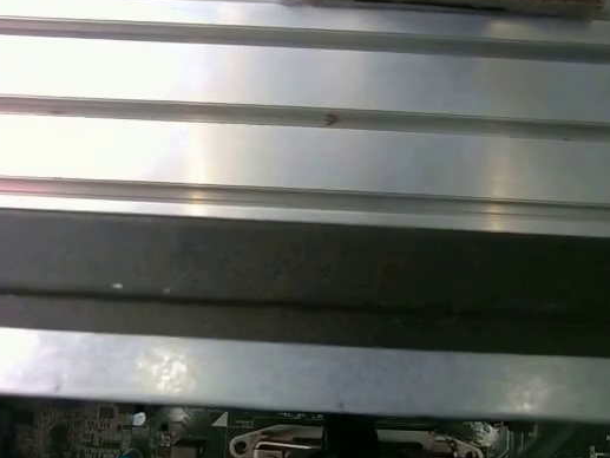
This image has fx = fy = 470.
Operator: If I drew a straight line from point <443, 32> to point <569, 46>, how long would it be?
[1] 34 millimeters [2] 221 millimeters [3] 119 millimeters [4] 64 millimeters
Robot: 4
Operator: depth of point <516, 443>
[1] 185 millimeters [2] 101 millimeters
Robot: 1
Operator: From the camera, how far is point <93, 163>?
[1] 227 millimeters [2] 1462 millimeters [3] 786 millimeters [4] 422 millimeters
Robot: 1
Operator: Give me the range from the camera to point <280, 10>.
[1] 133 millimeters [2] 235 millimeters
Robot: 2
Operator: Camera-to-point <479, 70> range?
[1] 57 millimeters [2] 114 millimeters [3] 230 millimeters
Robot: 3
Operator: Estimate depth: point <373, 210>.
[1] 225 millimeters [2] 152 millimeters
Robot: 1
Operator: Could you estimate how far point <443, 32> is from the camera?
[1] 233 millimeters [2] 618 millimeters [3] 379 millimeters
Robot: 1
